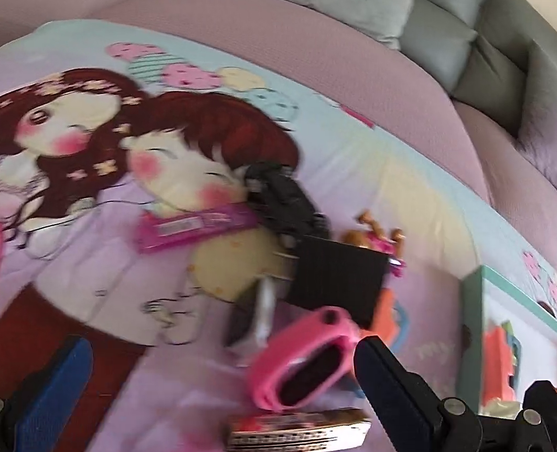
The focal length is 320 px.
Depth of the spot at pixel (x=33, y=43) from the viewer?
263 millimetres
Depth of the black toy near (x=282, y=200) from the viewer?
214 millimetres
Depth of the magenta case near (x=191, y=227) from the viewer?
196 millimetres
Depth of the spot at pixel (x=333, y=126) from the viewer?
333 millimetres
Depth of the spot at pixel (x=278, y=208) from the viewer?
213 millimetres
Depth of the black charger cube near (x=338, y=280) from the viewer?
162 millimetres
